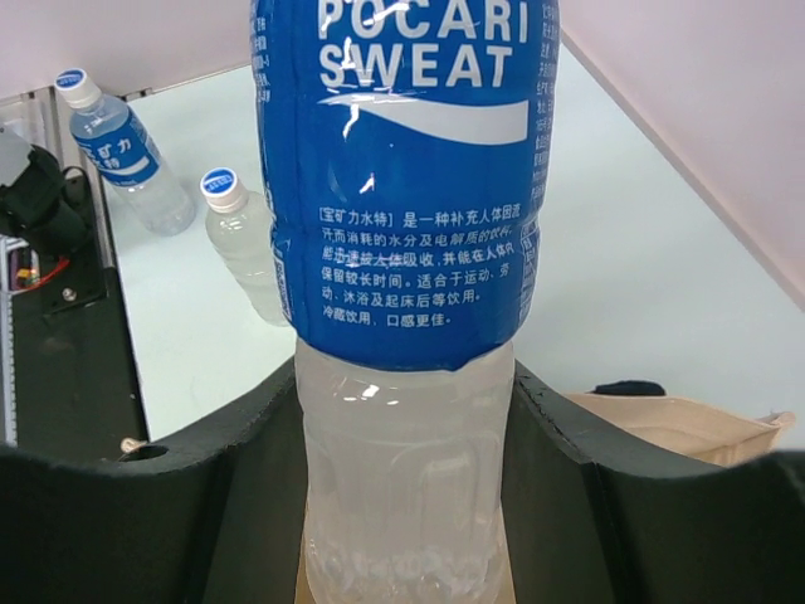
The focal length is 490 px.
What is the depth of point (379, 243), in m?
0.09
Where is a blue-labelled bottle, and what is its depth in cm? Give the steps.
Location: (107, 131)
Endpoints: (98, 169), (147, 133)
Span in the image = √((147 − 98)² + (169 − 133)²) = 61 px
Real span ≈ 6.2 cm
Distance = focal length × real span / span in the image = 490 × 6.2 / 61 = 49.8 cm
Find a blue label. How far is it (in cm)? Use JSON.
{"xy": [406, 120], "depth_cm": 8.1}
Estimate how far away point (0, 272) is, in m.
0.59
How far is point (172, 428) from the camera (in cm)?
49.8
